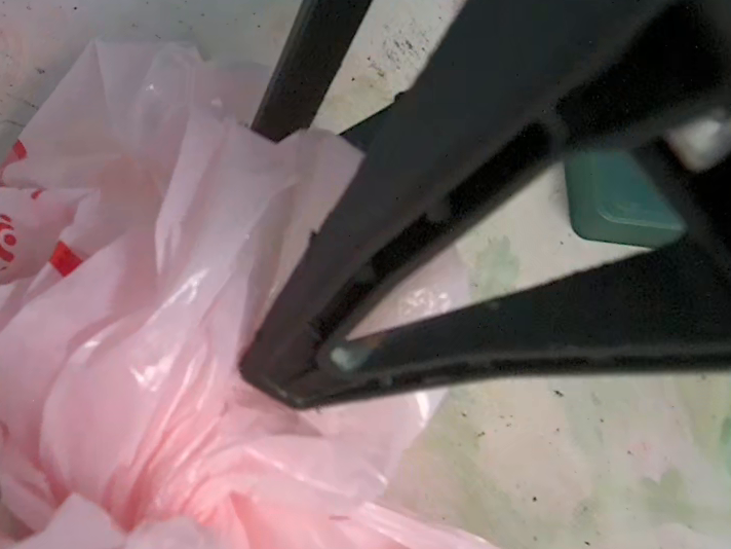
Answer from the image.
nearer the camera? the surface at 5,15 or the surface at 444,225
Answer:
the surface at 444,225
If I'm looking through this camera, how far away is the surface at 210,244?
Answer:
0.117 m
the surface at 235,251 vs the surface at 67,55, which is further away
Answer:
the surface at 67,55
What's the straight distance from the surface at 67,55 over to the surface at 235,251?
Answer:
0.234 m
distance camera the surface at 689,459
Answer:
0.319 m
Measure how far the surface at 277,84 and the surface at 5,15 are from each other.
Answer:
0.250 m
the depth at the surface at 277,84?
Answer:
0.118 m
